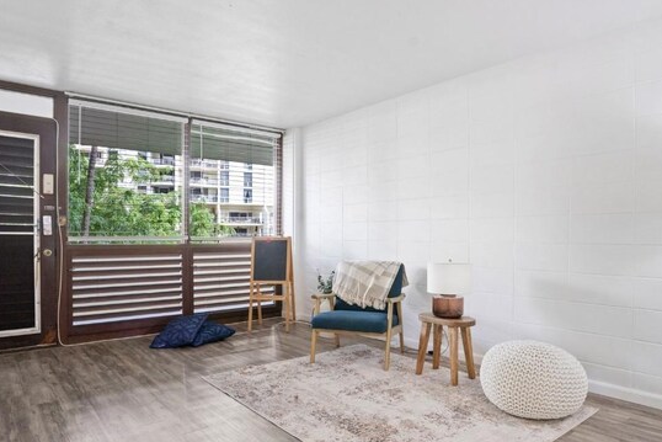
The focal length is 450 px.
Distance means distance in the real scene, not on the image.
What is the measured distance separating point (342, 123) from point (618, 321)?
3.42 meters

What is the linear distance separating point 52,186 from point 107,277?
1009mm

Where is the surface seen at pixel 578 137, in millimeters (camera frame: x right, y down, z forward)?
(1768, -595, 3181)

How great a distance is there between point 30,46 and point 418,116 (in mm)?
3192

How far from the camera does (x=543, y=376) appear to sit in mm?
2539

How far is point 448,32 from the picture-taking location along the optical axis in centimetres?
313

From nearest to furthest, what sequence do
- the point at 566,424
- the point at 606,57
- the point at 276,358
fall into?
the point at 566,424 → the point at 606,57 → the point at 276,358

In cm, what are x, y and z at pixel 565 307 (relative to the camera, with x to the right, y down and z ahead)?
(169, 62, 318)

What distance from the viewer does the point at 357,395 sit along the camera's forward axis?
299cm

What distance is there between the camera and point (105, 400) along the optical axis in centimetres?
296

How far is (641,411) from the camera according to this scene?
8.81ft

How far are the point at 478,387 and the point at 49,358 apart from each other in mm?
3566

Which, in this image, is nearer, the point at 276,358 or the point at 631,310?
the point at 631,310

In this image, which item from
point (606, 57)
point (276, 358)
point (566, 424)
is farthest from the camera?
point (276, 358)

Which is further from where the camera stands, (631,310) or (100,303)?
(100,303)

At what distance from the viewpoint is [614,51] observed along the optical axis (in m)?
3.04

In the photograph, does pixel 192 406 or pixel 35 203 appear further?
pixel 35 203

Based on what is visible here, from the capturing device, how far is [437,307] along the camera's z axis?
11.1 ft

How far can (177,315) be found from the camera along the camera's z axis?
502cm

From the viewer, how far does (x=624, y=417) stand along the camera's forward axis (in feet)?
8.50

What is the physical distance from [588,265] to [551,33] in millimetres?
1623

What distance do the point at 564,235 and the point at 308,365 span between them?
7.27 feet

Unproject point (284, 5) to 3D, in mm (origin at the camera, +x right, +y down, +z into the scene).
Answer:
(-280, -1314, 2812)
